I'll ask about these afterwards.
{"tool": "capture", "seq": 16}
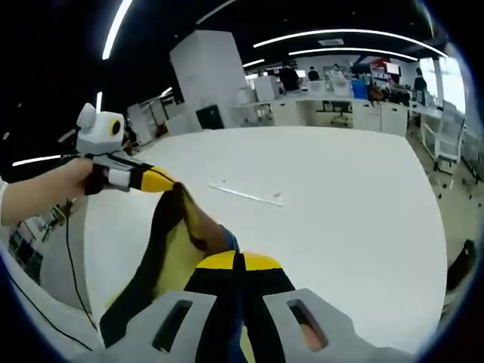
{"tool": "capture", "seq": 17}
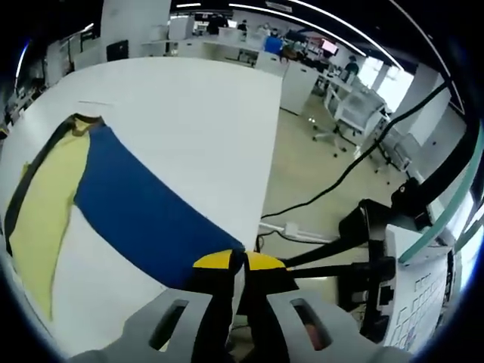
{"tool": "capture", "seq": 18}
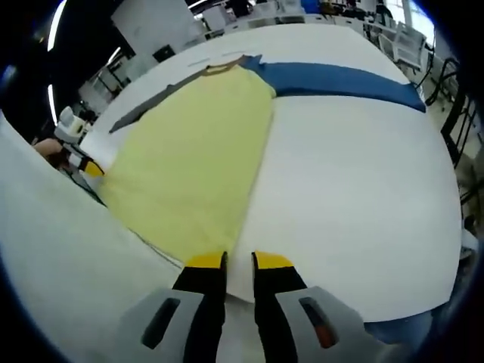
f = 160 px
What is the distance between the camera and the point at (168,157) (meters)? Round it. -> 0.2m
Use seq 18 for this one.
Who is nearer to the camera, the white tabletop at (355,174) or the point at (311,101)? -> the white tabletop at (355,174)
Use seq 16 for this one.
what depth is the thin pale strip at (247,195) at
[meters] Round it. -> 0.4m
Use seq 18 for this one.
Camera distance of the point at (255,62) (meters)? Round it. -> 0.3m
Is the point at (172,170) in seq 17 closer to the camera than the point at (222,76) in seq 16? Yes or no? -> yes
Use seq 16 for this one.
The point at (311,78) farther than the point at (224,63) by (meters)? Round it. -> 2.0m
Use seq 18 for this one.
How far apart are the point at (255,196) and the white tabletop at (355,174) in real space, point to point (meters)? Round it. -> 0.1m
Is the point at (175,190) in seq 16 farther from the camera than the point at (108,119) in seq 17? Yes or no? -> no
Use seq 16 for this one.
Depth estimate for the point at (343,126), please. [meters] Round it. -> 2.5m
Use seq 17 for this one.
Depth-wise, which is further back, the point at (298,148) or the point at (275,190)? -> the point at (298,148)
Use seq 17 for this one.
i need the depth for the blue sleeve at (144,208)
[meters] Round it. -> 0.2m
